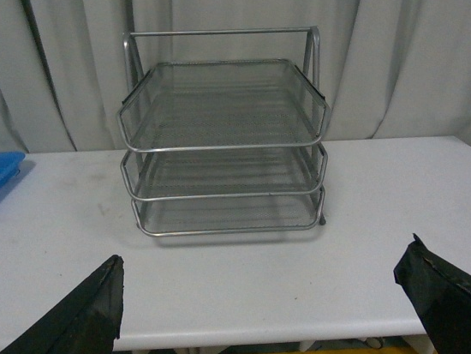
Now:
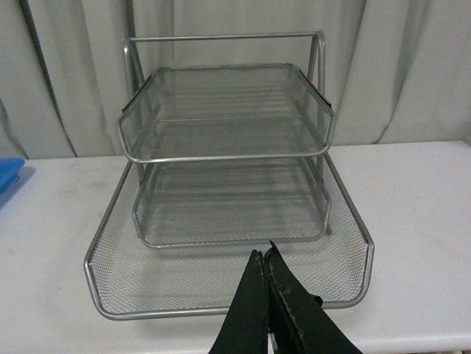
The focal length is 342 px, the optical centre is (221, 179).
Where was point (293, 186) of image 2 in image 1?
[288, 178]
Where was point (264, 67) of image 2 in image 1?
[261, 62]
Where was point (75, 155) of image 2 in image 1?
[75, 149]
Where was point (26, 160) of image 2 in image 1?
[26, 154]
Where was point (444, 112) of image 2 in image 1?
[436, 107]
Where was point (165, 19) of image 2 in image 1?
[164, 14]
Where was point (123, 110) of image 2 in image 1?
[123, 102]
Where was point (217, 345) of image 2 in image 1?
on the gripper
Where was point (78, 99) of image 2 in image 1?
[78, 93]
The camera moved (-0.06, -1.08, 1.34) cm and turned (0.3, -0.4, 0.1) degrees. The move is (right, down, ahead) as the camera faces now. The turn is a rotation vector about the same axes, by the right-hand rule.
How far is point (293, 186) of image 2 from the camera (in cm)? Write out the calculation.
Same point in image 1: (288, 178)
Lens distortion: small
Without the rotation = (288, 178) rotated by (-0.3, 0.4, -0.1) degrees = (290, 180)
Shift in y = 180 - 186 = -6 px, too small to triangulate
Depth by eye ≈ 61.4 cm
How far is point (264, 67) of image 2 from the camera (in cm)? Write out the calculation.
Same point in image 1: (261, 62)
Lens distortion: small
Without the rotation = (261, 62) rotated by (-0.3, 0.4, -0.1) degrees = (263, 64)
Shift in y = 64 - 67 = -3 px, too small to triangulate
Depth by eye ≈ 64.8 cm
